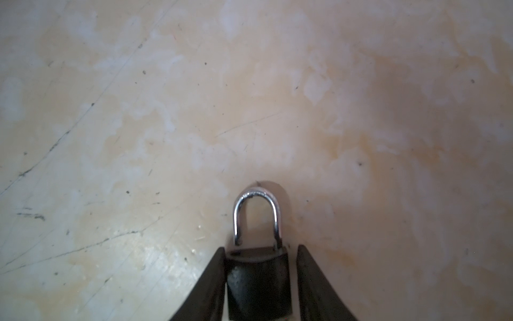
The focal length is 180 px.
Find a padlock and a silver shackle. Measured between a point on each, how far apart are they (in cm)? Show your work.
Padlock: pixel (255, 268), depth ≈ 8.4 cm
Silver shackle: pixel (257, 191), depth ≈ 9.9 cm
Gap in the image plane ≈ 3.1 cm
Depth gap = 9.9 - 8.4 = 1.5 cm
Distance = √(gap in the image plane² + depth gap²) = √(3.1² + 1.5²) = 3.4 cm
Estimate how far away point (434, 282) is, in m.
0.097
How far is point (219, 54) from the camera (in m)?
0.107
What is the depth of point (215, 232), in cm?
10.0
